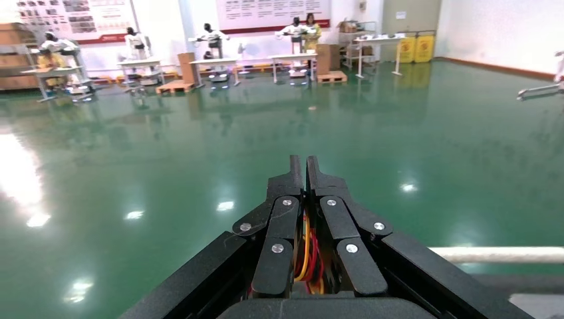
The point at x=51, y=16 appears at a camera distance of 6.3 metres.
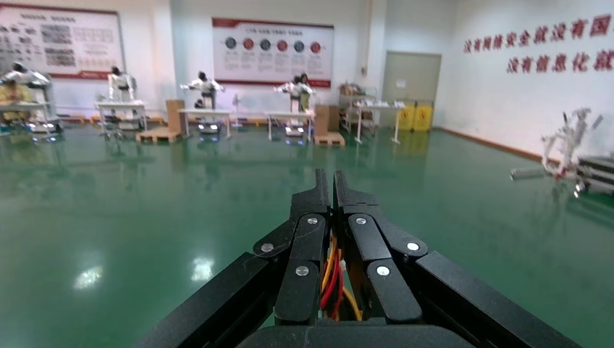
The point at x=96, y=103 appears at a camera distance of 6.3 metres.
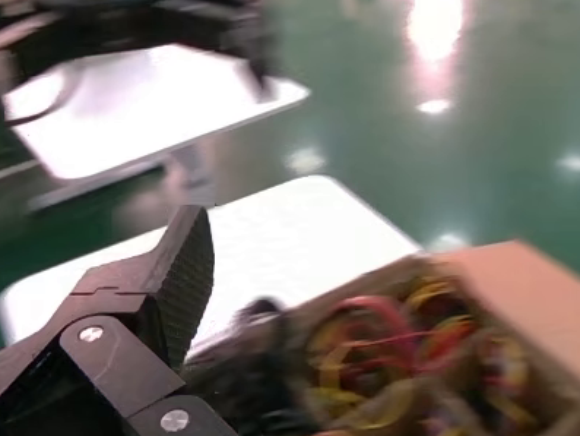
The point at x=420, y=230 appears at a camera distance of 2.0 metres.
